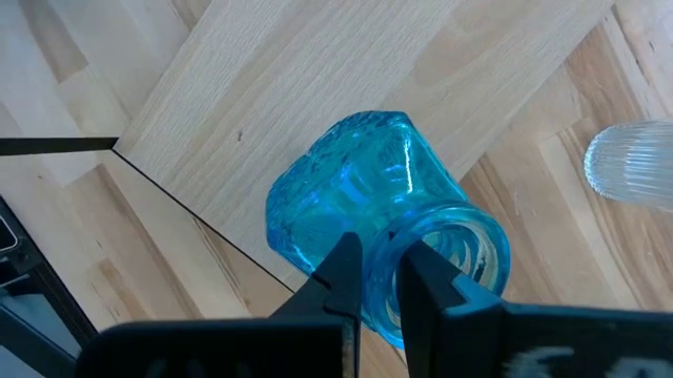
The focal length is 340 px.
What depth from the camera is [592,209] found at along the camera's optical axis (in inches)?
10.45

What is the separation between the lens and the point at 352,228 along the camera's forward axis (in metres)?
0.109

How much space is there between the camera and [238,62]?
0.220 m

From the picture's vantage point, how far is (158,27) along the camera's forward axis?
26.2cm

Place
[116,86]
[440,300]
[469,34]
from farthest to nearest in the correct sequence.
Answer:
[116,86] > [469,34] > [440,300]

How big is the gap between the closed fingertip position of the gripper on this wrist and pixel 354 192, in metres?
0.019

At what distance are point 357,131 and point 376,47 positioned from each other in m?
0.117

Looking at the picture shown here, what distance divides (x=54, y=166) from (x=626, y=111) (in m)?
0.458

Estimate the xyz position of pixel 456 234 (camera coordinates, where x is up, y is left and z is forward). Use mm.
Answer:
(-14, -35, 105)

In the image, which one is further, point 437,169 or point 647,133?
point 647,133

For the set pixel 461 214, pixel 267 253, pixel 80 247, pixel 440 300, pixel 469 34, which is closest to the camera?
pixel 440 300

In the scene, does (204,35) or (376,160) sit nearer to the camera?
(376,160)

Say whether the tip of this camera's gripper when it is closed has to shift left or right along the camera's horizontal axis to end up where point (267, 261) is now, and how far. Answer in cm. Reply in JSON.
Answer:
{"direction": "left", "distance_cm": 6.3}

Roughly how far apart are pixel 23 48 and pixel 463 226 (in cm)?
35.9

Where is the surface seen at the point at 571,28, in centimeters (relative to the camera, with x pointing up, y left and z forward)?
(9.7, -13.8, 20.5)

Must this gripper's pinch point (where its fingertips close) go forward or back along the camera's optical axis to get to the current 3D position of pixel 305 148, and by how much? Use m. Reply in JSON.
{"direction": "forward", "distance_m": 0.116}

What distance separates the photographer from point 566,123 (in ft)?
0.844

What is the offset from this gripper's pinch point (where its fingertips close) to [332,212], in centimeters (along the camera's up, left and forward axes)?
(1.1, 1.4, 0.2)

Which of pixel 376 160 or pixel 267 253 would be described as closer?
pixel 376 160

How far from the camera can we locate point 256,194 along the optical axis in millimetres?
231

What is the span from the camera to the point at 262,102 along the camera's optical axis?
222mm

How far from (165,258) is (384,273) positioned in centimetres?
25.8

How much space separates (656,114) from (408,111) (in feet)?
0.645

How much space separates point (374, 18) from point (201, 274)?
0.241 meters

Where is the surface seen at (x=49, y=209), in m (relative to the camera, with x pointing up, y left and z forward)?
(-0.018, 0.252, 0.289)

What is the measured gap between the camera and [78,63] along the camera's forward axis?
0.884 ft

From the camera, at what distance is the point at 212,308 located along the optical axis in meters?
0.293
